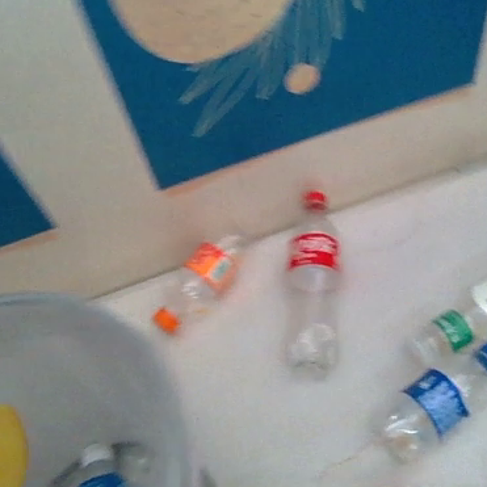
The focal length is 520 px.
required lateral move for the bin near column 5, row 324: Left
TCP to the bin near column 5, row 324 along tool axis: 22.5 centimeters
